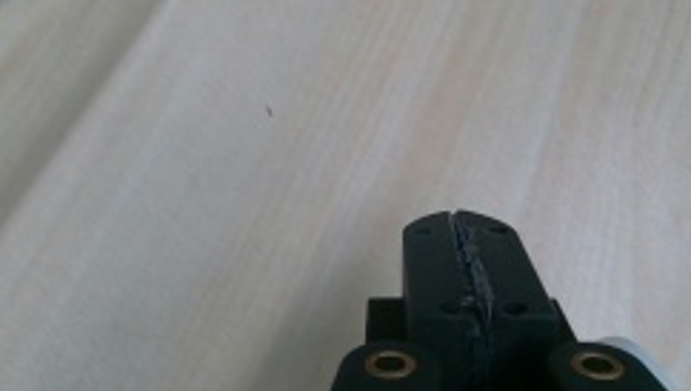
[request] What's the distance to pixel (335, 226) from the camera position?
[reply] Around 13.3 cm.
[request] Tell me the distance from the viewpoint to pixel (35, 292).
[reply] Around 12.4 cm.
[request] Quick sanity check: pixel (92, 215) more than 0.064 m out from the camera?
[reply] yes
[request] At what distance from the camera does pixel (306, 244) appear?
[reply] About 13.1 cm.
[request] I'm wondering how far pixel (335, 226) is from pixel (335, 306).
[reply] Roughly 1.7 cm in a straight line.
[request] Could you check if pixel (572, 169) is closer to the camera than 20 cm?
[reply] yes
